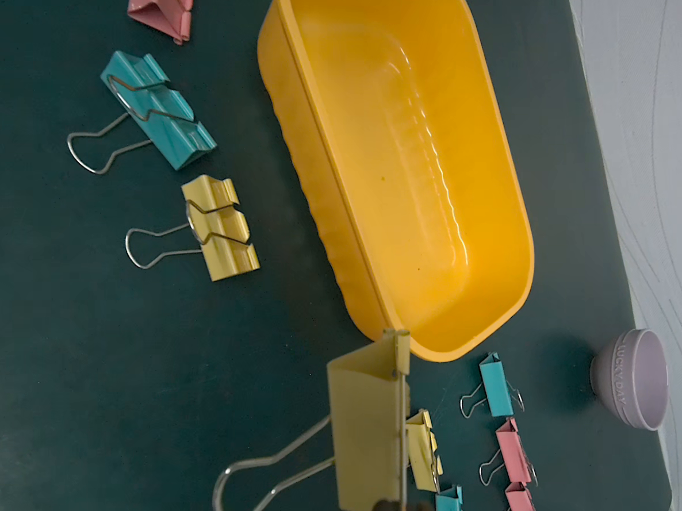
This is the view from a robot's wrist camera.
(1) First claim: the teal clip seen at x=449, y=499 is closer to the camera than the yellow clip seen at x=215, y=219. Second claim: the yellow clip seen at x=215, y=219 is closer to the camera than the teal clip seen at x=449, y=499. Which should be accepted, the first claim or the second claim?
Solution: The second claim
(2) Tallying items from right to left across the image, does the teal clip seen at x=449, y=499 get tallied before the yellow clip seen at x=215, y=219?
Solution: Yes
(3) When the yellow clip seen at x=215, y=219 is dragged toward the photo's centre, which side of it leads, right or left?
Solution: Right
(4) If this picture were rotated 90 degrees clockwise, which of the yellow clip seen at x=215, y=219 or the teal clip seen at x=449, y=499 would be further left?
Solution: The teal clip
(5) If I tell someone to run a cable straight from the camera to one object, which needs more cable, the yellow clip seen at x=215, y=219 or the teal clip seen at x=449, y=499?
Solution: The teal clip
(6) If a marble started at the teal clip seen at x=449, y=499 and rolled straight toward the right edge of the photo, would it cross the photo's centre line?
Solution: No
